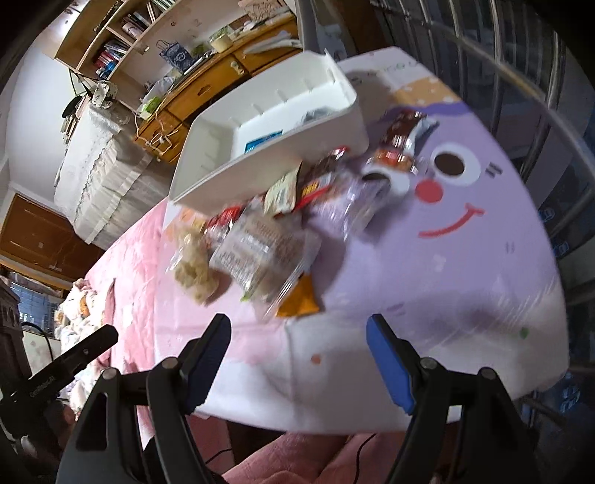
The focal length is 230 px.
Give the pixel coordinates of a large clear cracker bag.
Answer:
[257,253]

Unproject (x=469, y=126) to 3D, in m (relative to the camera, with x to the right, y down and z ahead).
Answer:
(0.237, -0.181, 0.209)

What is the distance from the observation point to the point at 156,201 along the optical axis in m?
1.487

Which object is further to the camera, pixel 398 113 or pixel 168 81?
pixel 168 81

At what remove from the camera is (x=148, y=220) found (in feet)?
2.714

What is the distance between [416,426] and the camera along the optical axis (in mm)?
43

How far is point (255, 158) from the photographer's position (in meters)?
0.259

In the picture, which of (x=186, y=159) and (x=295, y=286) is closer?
(x=295, y=286)

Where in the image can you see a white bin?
(275, 164)

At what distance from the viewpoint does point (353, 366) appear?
0.695 feet

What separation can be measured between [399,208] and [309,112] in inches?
6.40

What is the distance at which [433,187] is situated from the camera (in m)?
0.220

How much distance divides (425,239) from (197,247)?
11.90 inches

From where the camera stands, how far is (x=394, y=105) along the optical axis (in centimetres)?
27.6

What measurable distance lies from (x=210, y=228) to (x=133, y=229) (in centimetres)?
90.7

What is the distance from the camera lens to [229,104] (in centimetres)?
38.7

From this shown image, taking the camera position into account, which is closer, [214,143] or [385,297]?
[385,297]

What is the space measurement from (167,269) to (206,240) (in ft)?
0.568

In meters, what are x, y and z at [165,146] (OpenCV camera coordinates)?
(-0.844, -0.700, 1.147)
